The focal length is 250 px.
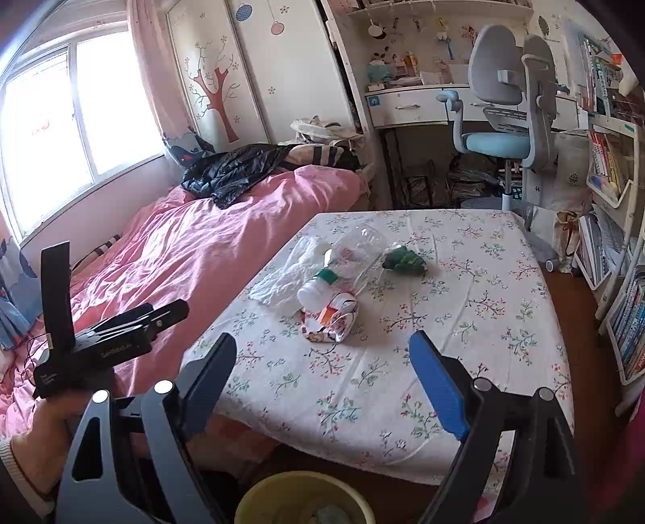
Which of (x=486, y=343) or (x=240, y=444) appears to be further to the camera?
(x=240, y=444)

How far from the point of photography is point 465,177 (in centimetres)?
132.0

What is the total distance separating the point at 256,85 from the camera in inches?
47.40

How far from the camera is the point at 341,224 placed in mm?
568

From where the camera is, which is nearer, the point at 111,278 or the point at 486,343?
the point at 486,343

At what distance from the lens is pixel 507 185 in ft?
2.58

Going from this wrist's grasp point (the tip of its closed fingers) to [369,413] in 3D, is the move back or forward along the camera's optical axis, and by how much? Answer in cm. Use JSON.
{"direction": "forward", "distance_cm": 7.4}

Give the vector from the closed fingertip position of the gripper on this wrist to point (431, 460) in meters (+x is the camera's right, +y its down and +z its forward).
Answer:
(0.091, 0.124, 0.019)

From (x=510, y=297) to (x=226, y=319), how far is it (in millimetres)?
427

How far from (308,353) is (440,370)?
226 mm

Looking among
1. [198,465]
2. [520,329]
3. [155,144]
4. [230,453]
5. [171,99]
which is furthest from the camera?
[155,144]

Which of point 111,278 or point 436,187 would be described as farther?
point 436,187

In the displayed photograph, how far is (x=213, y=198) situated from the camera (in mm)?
826

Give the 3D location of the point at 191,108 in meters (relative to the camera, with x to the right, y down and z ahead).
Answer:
(-1.026, -1.272, 1.432)

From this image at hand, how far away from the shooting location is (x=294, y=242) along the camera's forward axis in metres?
0.55

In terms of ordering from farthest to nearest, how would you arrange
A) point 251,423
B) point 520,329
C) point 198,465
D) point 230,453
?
point 230,453 → point 198,465 → point 251,423 → point 520,329

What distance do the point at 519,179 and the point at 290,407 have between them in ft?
5.55

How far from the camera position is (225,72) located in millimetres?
1165

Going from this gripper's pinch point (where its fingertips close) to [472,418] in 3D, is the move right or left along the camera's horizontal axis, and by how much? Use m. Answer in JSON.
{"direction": "right", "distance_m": 0.046}

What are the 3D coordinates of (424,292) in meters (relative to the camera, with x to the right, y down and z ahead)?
(0.142, 0.029, 0.324)

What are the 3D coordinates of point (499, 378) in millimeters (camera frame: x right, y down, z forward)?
(175, 106, 182)

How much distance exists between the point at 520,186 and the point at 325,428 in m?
1.62

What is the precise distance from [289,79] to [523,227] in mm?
1399

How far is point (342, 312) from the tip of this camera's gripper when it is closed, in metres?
0.16

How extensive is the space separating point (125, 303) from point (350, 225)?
56.8 centimetres

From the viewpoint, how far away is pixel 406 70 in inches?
45.52

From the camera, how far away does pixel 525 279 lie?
269 mm
